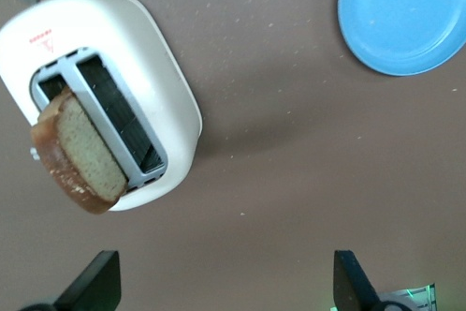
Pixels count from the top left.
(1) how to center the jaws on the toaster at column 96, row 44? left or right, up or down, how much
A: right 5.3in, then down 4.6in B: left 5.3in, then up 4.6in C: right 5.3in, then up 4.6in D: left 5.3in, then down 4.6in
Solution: B
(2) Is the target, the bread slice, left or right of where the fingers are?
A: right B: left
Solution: B
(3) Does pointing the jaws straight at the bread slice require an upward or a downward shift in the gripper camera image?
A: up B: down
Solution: A
